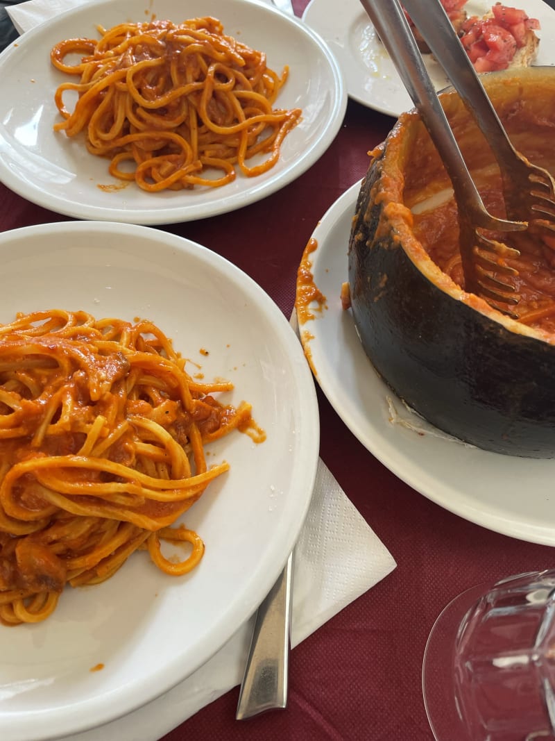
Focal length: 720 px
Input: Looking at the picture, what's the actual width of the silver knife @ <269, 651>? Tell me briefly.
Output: roughly 2 centimeters
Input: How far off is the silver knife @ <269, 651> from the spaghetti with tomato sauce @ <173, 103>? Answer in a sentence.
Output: The distance is about 41 centimeters.
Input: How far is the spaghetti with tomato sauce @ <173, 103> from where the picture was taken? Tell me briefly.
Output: Around 55 centimeters.
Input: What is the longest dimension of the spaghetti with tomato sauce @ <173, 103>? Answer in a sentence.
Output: My estimate is 19 centimeters.
